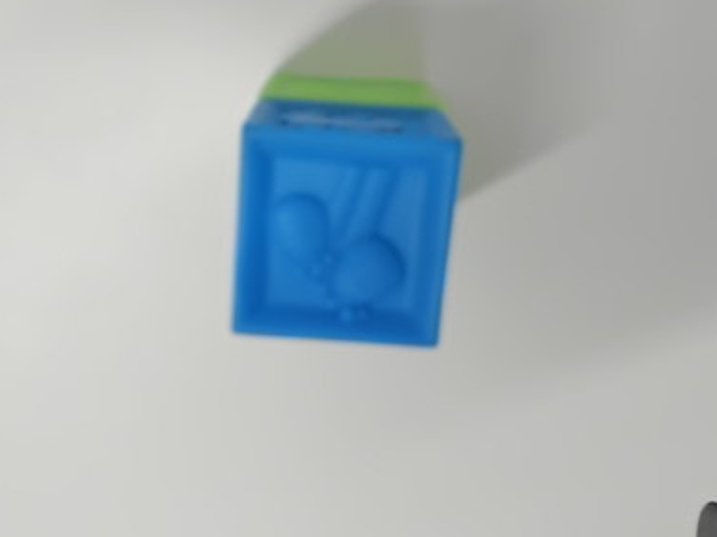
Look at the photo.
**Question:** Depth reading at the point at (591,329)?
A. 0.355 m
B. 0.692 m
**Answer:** A. 0.355 m

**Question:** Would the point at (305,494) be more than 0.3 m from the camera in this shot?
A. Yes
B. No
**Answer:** A. Yes

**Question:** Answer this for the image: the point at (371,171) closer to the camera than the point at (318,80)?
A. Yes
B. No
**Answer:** A. Yes

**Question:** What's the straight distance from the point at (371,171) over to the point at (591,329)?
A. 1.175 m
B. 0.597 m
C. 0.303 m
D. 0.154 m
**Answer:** D. 0.154 m

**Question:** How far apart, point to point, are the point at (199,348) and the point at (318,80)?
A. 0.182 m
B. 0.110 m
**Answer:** B. 0.110 m

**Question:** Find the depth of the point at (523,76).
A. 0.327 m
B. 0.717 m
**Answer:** A. 0.327 m

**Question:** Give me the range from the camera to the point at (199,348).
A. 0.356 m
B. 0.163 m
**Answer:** A. 0.356 m

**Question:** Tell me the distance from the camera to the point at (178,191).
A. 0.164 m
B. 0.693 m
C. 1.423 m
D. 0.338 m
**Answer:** D. 0.338 m

